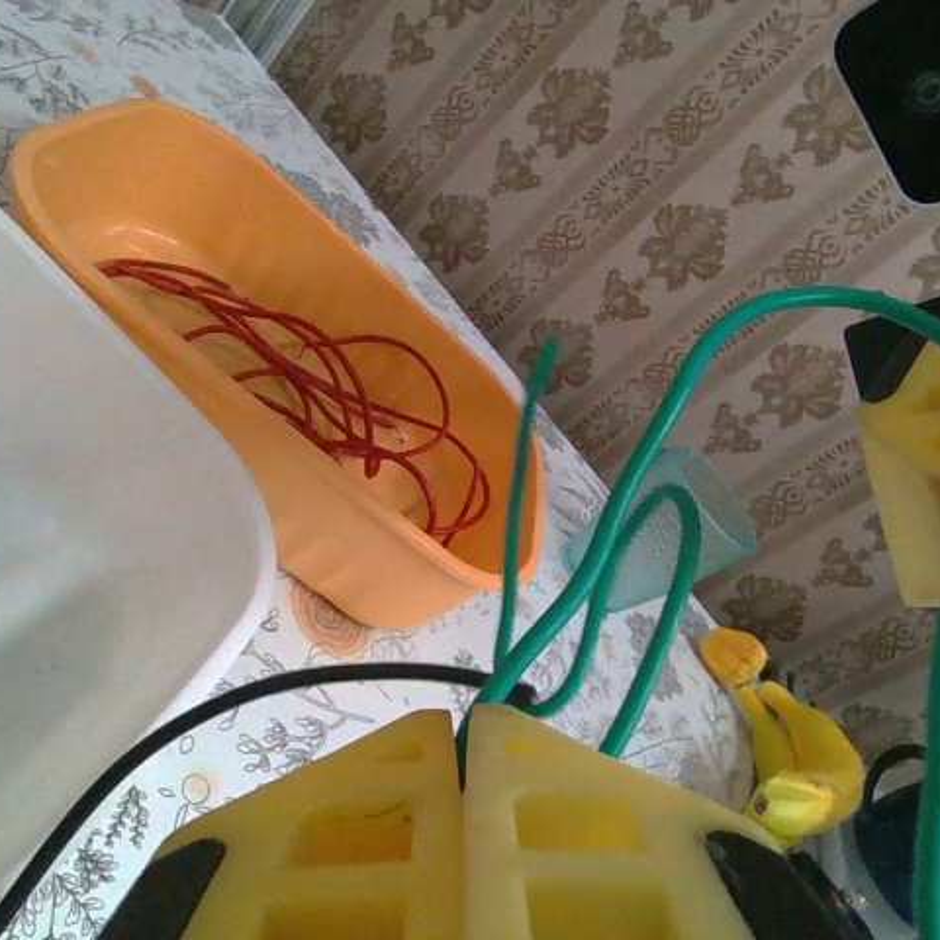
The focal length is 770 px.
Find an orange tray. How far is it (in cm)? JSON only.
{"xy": [132, 177], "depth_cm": 33.8}
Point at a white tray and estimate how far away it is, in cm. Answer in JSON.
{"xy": [44, 539], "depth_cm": 24.0}
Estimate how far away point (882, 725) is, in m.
0.625
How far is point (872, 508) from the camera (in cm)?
58.6
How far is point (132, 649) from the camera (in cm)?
23.9
